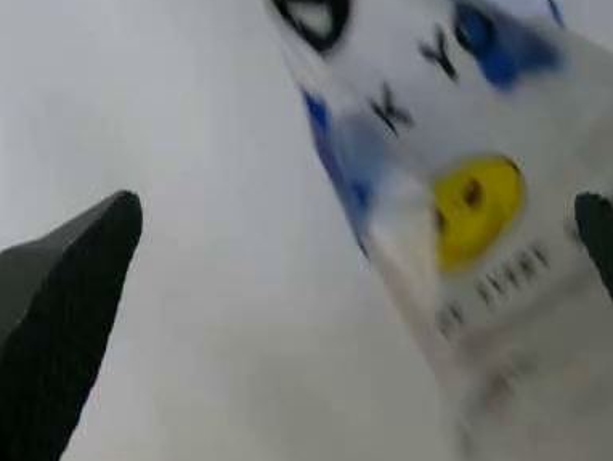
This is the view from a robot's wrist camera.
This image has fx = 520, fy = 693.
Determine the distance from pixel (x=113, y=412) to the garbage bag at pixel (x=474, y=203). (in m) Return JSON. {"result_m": 0.551}
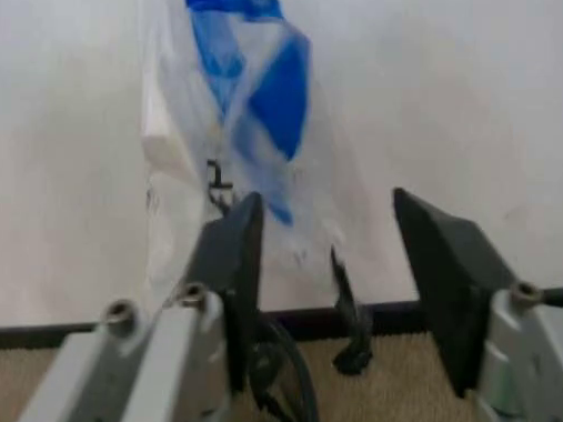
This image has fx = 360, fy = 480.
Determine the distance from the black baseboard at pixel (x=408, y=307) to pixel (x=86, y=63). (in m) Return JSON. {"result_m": 0.521}
